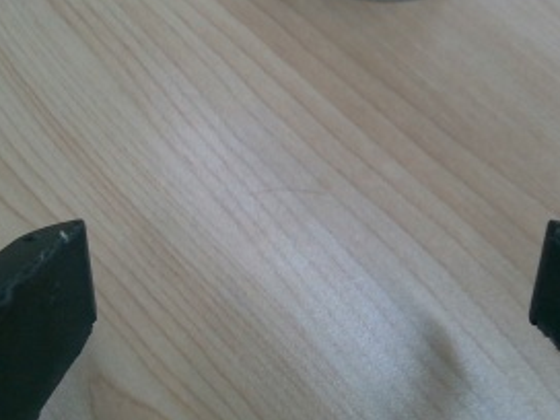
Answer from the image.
Measured in 3D, the distance from the surface at (x=278, y=227) to the surface at (x=110, y=155) is 0.062 m.
From the viewpoint of this photo, the surface at (x=278, y=227) is 0.137 m away.
Checking the surface at (x=110, y=155) against the surface at (x=143, y=351), the one with less depth is the surface at (x=143, y=351).
Looking through the camera, the surface at (x=241, y=332) is about 0.122 m away.
The segment joining the surface at (x=120, y=126) and the surface at (x=143, y=206) has a length of 0.033 m.
Comparing the surface at (x=120, y=126) with the surface at (x=101, y=295), the nearer to the camera is the surface at (x=101, y=295).
